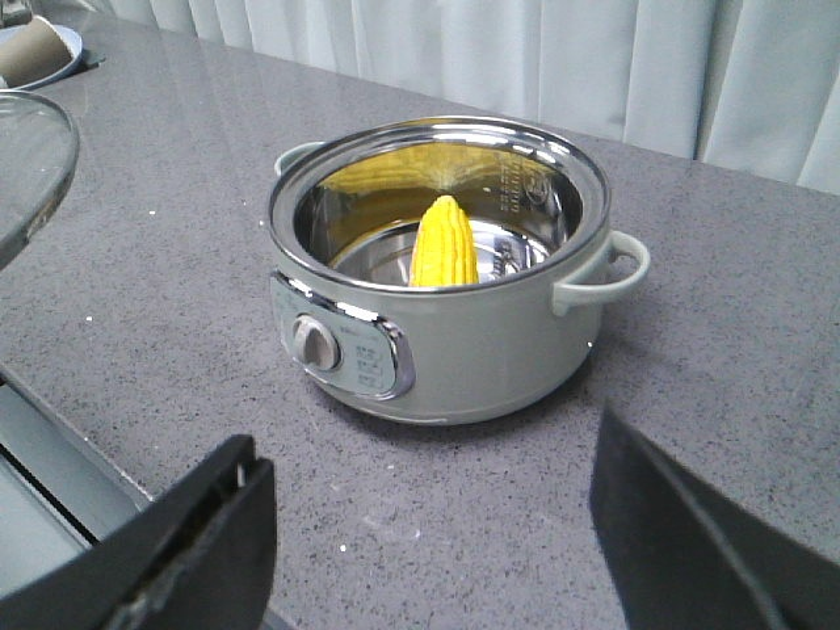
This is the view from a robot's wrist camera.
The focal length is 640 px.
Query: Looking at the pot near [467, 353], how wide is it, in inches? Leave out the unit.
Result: 9.3
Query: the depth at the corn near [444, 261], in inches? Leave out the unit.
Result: 18.0
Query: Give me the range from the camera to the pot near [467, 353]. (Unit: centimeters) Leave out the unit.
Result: 39.0
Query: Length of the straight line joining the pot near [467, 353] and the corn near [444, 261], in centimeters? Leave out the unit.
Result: 9.1
